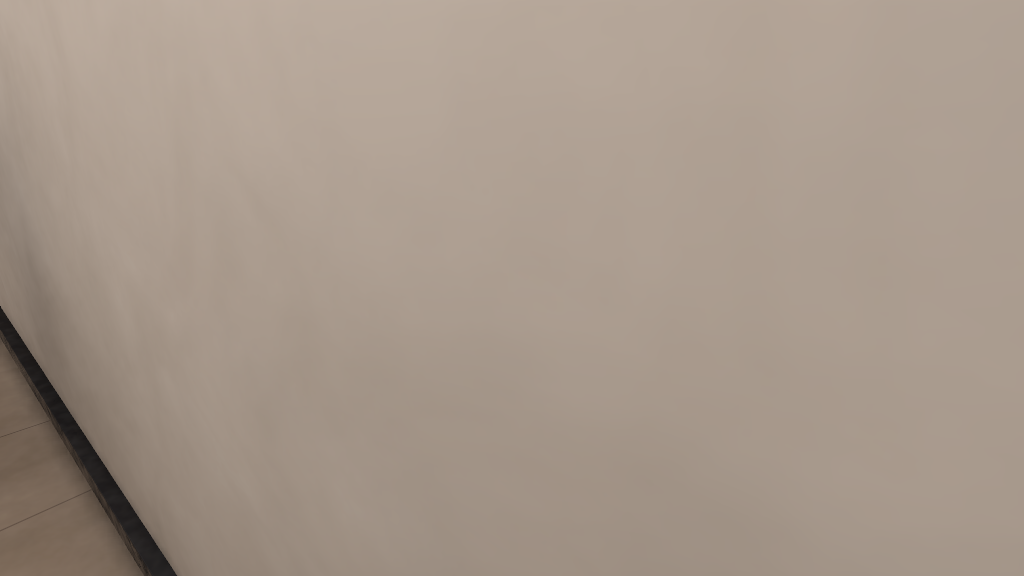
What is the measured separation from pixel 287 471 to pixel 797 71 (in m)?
0.689

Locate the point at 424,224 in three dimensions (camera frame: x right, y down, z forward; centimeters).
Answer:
(-6.9, -5.0, 33.2)

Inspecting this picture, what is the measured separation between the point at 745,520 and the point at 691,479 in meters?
0.034

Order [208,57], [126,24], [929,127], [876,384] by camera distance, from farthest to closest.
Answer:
1. [126,24]
2. [208,57]
3. [876,384]
4. [929,127]

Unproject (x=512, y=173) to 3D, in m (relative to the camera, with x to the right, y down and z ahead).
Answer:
(0.000, -0.075, 0.277)

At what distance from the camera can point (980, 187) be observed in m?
0.163

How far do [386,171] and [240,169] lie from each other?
24.1 centimetres

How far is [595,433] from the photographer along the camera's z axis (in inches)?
11.32

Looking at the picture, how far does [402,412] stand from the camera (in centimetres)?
40.6

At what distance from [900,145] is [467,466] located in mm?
352

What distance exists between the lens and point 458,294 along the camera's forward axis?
12.96 inches

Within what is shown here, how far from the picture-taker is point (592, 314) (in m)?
0.268

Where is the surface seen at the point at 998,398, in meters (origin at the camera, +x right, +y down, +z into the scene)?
(0.199, 0.045, 0.173)

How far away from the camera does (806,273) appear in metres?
0.200

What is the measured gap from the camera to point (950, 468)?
0.187m

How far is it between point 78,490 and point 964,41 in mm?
2191

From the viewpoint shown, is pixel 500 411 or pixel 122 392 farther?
pixel 122 392

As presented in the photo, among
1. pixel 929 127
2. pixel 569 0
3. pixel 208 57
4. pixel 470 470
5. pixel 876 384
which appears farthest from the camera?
pixel 208 57

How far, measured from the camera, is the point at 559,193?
0.262 meters

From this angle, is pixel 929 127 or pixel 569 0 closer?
pixel 929 127

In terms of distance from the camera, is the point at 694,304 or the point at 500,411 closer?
the point at 694,304

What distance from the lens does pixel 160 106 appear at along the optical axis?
548mm

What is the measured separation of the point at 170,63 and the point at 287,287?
0.312 metres
